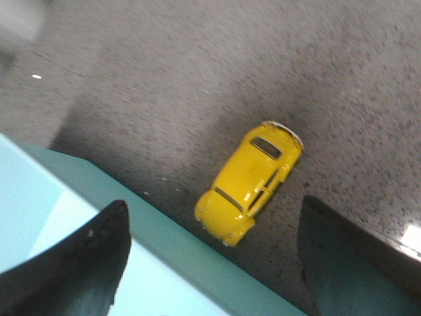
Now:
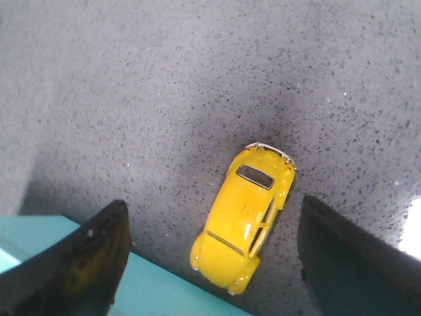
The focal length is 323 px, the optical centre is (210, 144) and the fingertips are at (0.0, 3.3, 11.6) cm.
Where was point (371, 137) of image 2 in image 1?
[374, 131]
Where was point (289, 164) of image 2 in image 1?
[297, 144]
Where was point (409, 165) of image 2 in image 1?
[402, 160]
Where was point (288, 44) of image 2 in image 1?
[316, 41]
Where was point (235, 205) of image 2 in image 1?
[243, 170]
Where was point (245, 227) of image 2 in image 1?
[248, 190]
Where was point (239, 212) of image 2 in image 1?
[245, 176]
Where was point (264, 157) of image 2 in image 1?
[276, 134]
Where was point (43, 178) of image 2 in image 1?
[75, 126]
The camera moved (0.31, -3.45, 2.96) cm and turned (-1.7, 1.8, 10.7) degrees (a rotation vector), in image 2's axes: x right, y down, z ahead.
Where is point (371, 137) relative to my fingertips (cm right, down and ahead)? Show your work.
Match in image 1: (374, 131)
Lens distortion: small
Corrected for the turn = (374, 131) rotated by (1.7, -1.8, -10.7) degrees = (356, 93)
Shift in y = 93 - 137 = -44 px
Pixels from centre = 93 - 144 = -51 px
Depth = (focal length × move down - pixels from centre × move ahead) / shift = (323 × (-3.45) - (-51) × 2.96) / (-44) = (-1114.35 - (-150.96)) / (-44) = -963.39 / (-44) = 21.9 cm
Right of the camera ≈ 10.7 cm
Down from the camera ≈ -0.5 cm
Offset = (right, down, depth) - fingertips = (10.7, -0.5, 21.9) - (0.0, 3.3, 11.6) = (10.7, -3.8, 10.3) cm
Between the fingers? no
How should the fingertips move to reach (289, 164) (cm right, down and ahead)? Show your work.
Match in image 1: (297, 144)
Lens distortion: small
Corrected for the turn = (297, 144) rotated by (1.7, -1.8, -10.7) degrees = (284, 119)
Shift in y = 119 - 164 = -45 px
Pixels from centre = 119 - 144 = -25 px
Depth = (focal length × move down - pixels from centre × move ahead) / shift = (323 × (-3.45) - (-25) × 2.96) / (-45) = (-1114.35 - (-74)) / (-45) = -1040.35 / (-45) = 23.1 cm
Right of the camera = (x - centre x) × depth / focal length = (289 - 210) × 23.1 / 323 = 5.6 cm
Down from the camera = (y - centre y) × depth / focal length = (164 - 144) × 23.1 / 323 = 1.4 cm
Offset = (right, down, depth) - fingertips = (5.6, 1.4, 23.1) - (0.0, 3.3, 11.6) = (5.6, -1.9, 11.5) cm
Between the fingers? no
